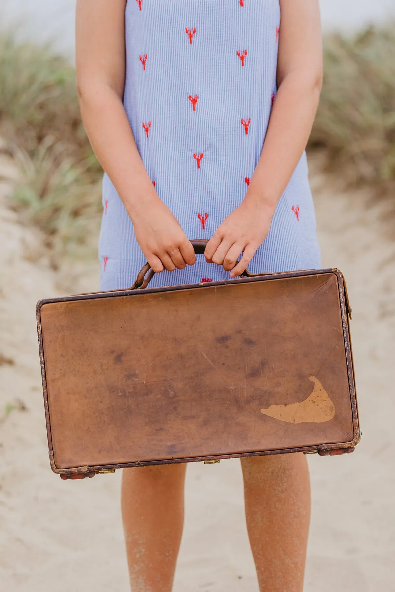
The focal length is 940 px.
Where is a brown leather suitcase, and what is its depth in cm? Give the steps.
Pixel: (197, 371)
Edges: (44, 387), (352, 357)
Span in pixels = √((352 - 44)² + (387 - 357)²) = 309 px
Real span ≈ 52.0 cm
Distance from the camera = focal length · real span / span in pixels = 940 · 52.0 / 309 = 158.2 cm
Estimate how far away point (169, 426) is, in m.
1.580
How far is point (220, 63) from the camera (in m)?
1.669
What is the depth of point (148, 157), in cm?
169.0
